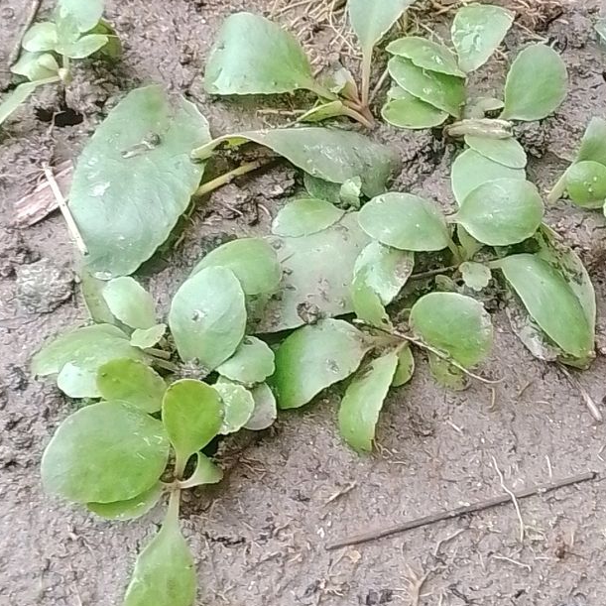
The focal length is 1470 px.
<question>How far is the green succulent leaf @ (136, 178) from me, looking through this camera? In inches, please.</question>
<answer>The green succulent leaf @ (136, 178) sits 25.2 in from the camera.</answer>
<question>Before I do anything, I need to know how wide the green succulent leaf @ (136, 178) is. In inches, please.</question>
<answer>From the image, the width of the green succulent leaf @ (136, 178) is estimated at 2.0 in.</answer>
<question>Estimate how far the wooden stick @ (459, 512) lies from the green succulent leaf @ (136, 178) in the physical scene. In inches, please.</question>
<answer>The Euclidean distance from the green succulent leaf @ (136, 178) to the wooden stick @ (459, 512) measures 7.9 in.</answer>
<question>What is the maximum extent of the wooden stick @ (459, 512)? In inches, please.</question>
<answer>Judging from the image, the wooden stick @ (459, 512) is about 4.2 in long.</answer>
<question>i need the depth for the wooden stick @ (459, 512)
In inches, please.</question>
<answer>Along the camera's viewing axis, the wooden stick @ (459, 512) is 22.4 in out.</answer>
